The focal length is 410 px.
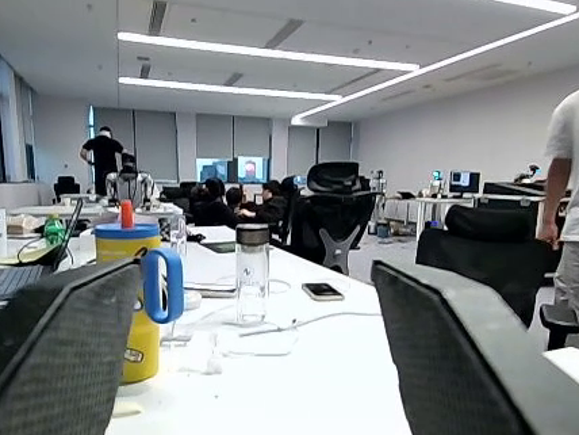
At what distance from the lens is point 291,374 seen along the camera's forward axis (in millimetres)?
564

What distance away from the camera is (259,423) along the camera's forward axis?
442 millimetres

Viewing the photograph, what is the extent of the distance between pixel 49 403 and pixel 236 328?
27.43 inches

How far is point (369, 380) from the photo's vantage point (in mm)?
560

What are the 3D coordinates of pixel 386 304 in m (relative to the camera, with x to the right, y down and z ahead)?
(0.021, 0.019, 0.089)

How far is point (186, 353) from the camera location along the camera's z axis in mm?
603

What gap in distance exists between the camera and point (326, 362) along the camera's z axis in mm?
610

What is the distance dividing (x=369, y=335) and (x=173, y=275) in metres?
0.392

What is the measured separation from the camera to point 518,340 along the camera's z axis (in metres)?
0.063

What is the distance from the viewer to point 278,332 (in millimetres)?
715

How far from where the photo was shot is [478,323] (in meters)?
0.066

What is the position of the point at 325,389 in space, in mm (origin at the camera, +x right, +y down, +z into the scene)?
(46, 224, 528)

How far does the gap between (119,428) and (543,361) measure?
468mm

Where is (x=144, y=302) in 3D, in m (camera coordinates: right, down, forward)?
(-0.189, 0.111, 0.512)

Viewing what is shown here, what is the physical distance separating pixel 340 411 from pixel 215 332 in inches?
10.82

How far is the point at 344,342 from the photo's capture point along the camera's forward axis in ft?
2.251
